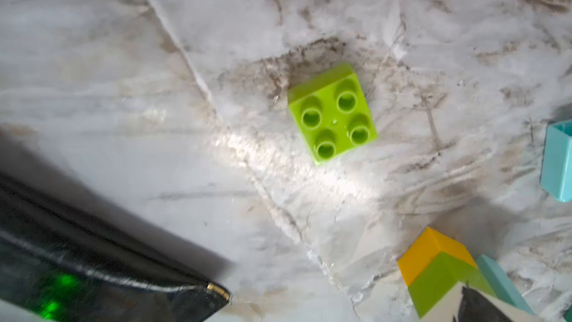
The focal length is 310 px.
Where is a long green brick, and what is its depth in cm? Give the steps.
Pixel: (448, 271)
Edges: (408, 291), (479, 271)
Apparent size = √((479 - 408)² + (291 - 271)²) = 74 px
True size ≈ 4.1 cm
Distance = focal length · true size / apparent size = 310 · 4.1 / 74 = 17.2 cm
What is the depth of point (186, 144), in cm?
15.5
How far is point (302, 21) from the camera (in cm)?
13.6
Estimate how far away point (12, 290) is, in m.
0.163
